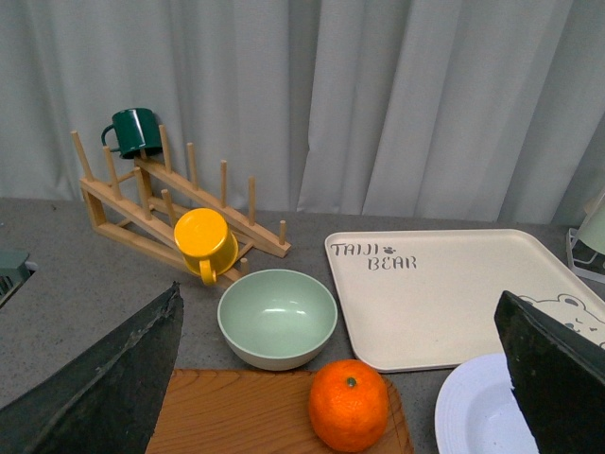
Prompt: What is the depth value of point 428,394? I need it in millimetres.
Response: 414

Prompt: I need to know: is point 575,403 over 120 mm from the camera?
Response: no

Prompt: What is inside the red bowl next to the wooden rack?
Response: The bowl next to the wooden rack is pale green, not red, and it is empty.

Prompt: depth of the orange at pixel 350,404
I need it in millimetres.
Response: 315

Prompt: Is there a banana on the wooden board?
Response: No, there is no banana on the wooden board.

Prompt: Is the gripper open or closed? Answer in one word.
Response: Open

